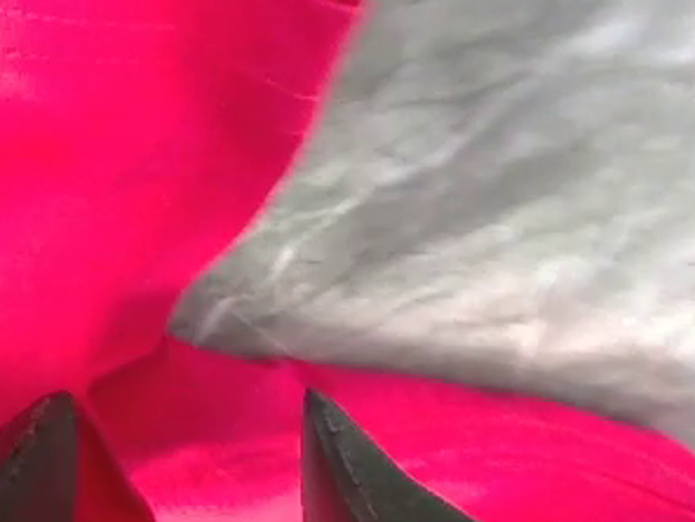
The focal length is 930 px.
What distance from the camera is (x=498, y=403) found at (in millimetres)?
183

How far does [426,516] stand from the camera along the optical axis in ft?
0.314

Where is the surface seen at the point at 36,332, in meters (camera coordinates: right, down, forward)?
(-0.048, 0.011, 0.139)

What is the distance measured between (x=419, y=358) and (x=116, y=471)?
0.062m

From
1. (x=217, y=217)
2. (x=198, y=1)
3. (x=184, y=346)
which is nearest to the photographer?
(x=198, y=1)

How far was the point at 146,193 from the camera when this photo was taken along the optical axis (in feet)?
0.444

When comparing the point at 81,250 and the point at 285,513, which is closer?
the point at 81,250

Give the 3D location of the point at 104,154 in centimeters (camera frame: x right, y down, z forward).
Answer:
(-3.5, -1.5, 13.1)

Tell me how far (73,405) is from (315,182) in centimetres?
5.3

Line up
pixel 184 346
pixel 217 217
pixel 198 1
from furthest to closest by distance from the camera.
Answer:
pixel 184 346 > pixel 217 217 > pixel 198 1

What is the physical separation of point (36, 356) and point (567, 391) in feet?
0.352

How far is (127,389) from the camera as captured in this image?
15.8cm

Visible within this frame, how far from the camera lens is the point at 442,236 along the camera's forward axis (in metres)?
0.159

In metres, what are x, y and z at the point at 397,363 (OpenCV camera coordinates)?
(0.009, 0.020, 0.179)

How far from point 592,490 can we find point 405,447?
40 millimetres

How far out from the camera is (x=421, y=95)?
14.0 cm

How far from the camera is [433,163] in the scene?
148mm

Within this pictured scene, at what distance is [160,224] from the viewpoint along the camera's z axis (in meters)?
0.140

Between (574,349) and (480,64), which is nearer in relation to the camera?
(480,64)

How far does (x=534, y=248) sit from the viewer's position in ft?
0.541

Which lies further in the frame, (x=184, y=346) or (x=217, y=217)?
(x=184, y=346)

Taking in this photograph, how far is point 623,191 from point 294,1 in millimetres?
67
